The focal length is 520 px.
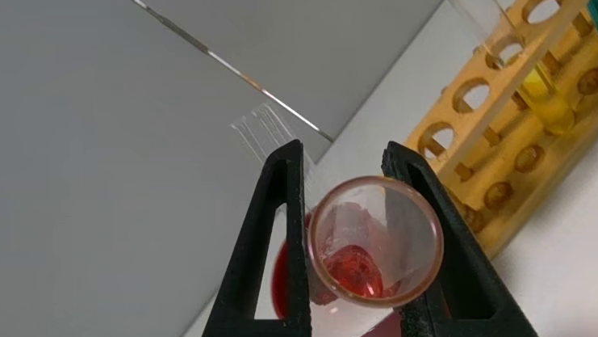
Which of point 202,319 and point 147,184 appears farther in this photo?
point 202,319

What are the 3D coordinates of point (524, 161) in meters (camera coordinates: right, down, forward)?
(0.143, -0.005, 0.330)

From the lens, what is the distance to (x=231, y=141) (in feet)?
1.545

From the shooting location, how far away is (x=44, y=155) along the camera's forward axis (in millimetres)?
419

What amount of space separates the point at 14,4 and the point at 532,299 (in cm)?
39.1

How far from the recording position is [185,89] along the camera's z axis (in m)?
0.436

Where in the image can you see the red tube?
(373, 253)

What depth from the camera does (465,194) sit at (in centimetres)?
34.7

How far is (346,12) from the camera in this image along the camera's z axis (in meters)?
0.458

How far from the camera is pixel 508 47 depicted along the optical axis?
28.6 cm

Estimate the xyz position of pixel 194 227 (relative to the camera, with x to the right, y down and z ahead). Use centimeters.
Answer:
(-9.9, 5.6, 49.7)

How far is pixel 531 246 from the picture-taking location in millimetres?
311

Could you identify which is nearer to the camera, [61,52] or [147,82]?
[61,52]

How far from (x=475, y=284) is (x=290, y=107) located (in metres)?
0.400

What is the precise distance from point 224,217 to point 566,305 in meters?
0.313

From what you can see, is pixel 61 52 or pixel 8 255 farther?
pixel 8 255

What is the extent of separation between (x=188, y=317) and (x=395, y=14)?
36.4 cm

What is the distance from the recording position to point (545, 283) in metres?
0.295
